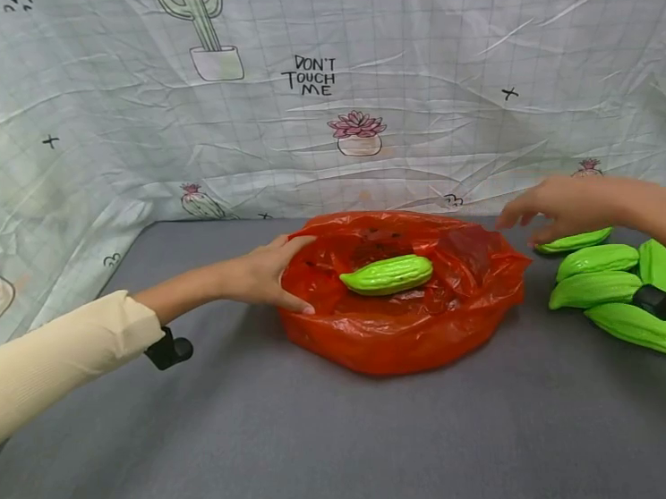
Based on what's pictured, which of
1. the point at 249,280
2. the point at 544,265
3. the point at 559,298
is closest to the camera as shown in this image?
the point at 249,280

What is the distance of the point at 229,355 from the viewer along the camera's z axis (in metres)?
0.58

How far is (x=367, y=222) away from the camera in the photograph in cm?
56.4

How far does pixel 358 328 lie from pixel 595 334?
12.25 inches

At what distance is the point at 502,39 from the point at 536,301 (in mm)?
379

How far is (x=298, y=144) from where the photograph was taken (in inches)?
24.88

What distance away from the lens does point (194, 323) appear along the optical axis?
62.3 centimetres

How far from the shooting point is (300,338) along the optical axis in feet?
1.76

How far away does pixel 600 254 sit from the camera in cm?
54.1

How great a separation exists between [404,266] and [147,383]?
14.06 inches

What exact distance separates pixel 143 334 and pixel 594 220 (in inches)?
16.44

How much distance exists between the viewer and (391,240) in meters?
0.63

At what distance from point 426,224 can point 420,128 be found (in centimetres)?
15.8

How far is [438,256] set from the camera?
0.57 m

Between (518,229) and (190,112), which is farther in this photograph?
(190,112)

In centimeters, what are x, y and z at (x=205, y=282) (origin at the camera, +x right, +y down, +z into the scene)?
(-12.1, 3.5, 42.9)

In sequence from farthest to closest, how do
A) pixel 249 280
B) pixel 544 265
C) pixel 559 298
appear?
pixel 544 265 → pixel 559 298 → pixel 249 280

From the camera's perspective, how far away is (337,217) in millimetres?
556

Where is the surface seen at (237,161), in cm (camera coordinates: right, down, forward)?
(-14.4, -15.0, 66.5)

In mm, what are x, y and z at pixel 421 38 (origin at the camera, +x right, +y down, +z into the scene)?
(107, -285, 489)

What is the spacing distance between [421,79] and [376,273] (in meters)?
0.29

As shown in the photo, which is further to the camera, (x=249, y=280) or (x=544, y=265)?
(x=544, y=265)
